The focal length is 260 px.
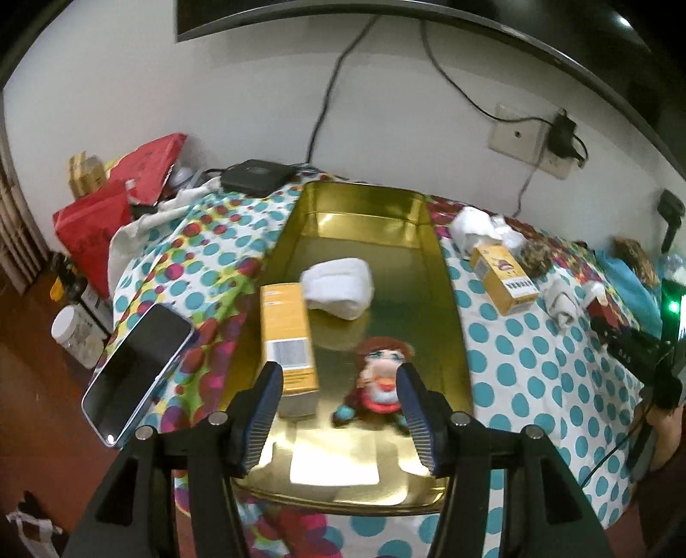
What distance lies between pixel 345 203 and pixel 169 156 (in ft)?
1.27

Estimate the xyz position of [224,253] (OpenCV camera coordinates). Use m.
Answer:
(-0.142, -0.053, 0.303)

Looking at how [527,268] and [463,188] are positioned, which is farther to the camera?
[463,188]

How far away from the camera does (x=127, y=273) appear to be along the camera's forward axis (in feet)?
1.00

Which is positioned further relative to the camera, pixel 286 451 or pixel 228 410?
pixel 286 451

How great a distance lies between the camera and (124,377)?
17.7 cm

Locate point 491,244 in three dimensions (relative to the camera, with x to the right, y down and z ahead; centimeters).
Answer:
(19.7, -6.7, 29.3)

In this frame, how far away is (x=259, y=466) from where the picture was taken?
0.15m

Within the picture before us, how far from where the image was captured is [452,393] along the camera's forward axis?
17.5 centimetres

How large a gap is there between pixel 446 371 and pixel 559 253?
14.66 inches

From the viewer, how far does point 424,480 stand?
5.95 inches

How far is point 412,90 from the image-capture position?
0.31 m

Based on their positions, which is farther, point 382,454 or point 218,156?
point 218,156

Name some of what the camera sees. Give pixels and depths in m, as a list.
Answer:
- phone [137,371]: 0.183 m
- red-haired doll [379,380]: 0.158 m
- white rolled cloth [338,287]: 0.211 m
- yellow box [287,332]: 0.168 m
- gold tray [454,317]: 0.192 m

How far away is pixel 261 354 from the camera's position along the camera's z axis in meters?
0.20

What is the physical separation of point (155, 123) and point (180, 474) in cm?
67.5

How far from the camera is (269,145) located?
0.43m

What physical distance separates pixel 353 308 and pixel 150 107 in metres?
0.65
